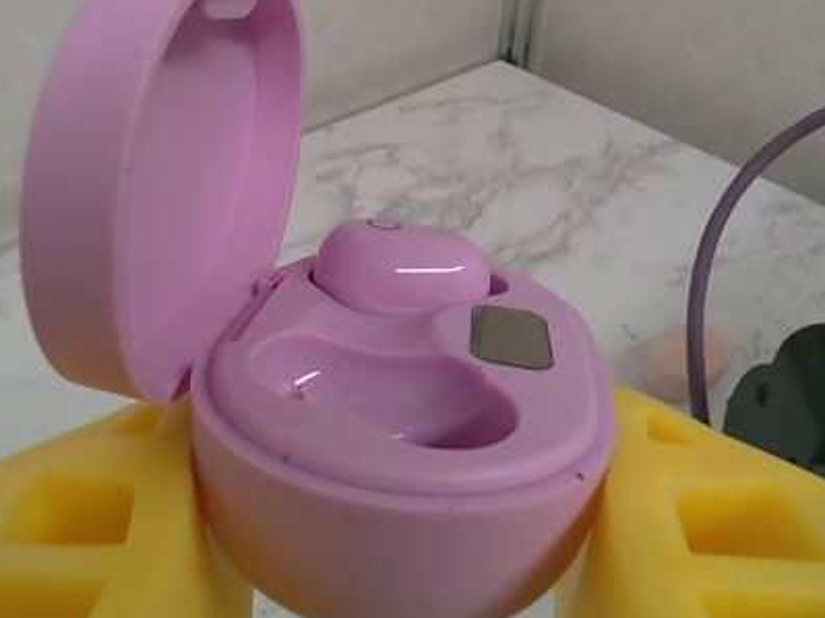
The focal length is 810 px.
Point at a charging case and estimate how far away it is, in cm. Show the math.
Location: (402, 466)
Edge pixels: (59, 46), (539, 596)
Size in pixels = √((539 − 59)² + (596 − 46)²) = 730 px
Physical size ≈ 6.4 cm
Distance from the camera = focal length × physical size ÷ size in pixels = 810 × 6.4 ÷ 730 = 7.1 cm
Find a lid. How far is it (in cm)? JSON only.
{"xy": [166, 120], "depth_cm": 9.4}
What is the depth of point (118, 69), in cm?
6.9
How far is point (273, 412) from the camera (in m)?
0.071
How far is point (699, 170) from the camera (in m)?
0.735
